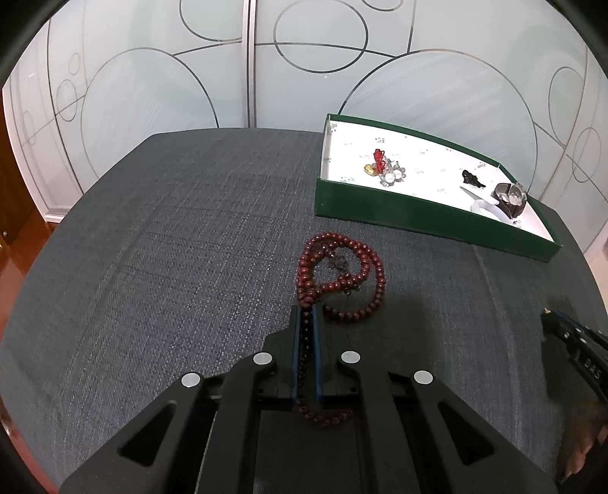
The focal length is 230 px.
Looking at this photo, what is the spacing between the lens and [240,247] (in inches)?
6.74

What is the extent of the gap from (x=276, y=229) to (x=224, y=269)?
5.4 centimetres

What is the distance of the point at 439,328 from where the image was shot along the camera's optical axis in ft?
0.446

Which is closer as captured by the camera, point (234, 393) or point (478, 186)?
point (234, 393)

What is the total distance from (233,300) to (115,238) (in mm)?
146

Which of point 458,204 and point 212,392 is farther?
point 458,204

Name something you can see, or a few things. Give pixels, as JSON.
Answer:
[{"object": "dark red bead necklace", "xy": [342, 274]}]

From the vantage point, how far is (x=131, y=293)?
0.136 metres

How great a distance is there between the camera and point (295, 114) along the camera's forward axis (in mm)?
365

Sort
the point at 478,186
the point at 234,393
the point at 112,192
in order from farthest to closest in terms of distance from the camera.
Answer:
the point at 478,186 > the point at 112,192 > the point at 234,393

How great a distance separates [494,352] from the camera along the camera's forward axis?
12.1 centimetres

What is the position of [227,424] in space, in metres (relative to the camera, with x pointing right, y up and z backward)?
(-0.021, -0.044, -0.046)

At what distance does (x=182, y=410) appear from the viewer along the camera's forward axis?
0.049 meters

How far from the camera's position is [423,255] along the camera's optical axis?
0.179m

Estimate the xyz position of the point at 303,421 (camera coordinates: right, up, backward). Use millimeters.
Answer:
(-2, -87, -99)

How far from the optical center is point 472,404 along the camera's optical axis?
98 mm

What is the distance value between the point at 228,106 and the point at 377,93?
0.891 feet

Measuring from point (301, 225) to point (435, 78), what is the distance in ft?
1.182
